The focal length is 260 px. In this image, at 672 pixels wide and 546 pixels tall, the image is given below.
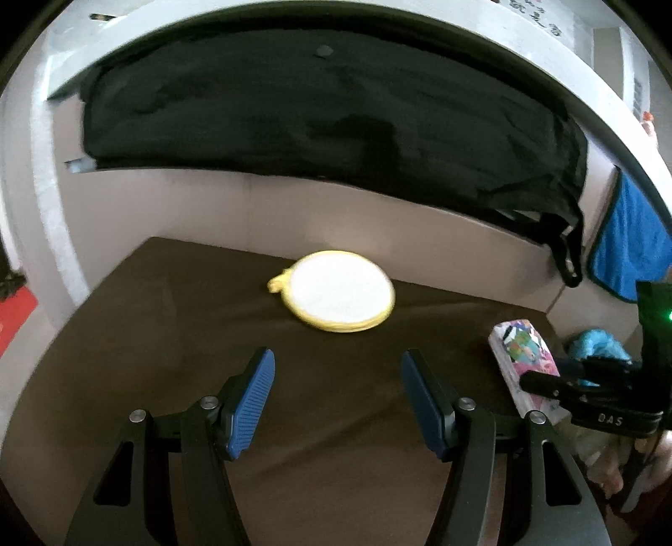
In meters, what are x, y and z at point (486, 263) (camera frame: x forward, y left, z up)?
(0.268, -0.176, 0.024)

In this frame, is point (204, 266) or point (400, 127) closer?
point (400, 127)

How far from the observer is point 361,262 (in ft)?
0.90

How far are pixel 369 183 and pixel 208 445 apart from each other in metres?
0.24

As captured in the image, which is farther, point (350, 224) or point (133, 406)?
point (350, 224)

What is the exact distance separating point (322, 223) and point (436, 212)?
0.12m

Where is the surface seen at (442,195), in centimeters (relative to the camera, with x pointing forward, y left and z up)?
(22.8, -10.3, 8.6)

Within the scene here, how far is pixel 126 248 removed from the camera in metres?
0.32

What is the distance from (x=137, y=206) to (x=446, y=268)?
425 mm

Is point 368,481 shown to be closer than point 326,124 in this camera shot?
Yes

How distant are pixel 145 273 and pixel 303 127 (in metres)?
0.23

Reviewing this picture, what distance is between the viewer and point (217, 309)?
8.46 inches

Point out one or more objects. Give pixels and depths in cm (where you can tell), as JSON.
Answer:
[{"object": "black cloth", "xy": [315, 125], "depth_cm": 19.0}, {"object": "blue cloth", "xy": [630, 248]}]

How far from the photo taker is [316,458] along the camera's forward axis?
5.22 inches

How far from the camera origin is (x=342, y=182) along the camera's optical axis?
0.24m

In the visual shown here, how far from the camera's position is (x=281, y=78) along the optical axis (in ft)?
0.55

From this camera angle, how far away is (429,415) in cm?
7.2

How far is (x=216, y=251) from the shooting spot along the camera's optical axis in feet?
0.93
